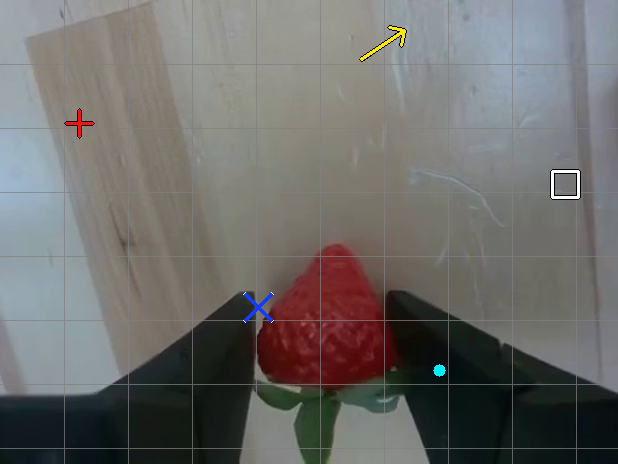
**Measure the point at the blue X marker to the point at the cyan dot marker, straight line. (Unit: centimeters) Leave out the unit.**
5

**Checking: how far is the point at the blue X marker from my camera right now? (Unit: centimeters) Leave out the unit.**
12

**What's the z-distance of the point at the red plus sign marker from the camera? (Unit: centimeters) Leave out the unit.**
11

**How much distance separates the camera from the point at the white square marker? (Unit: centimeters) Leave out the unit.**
10

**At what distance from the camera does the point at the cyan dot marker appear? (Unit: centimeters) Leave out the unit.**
8

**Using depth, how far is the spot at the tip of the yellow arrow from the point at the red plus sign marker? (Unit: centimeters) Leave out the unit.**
9

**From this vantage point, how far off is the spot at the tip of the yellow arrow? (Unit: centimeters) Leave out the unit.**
10

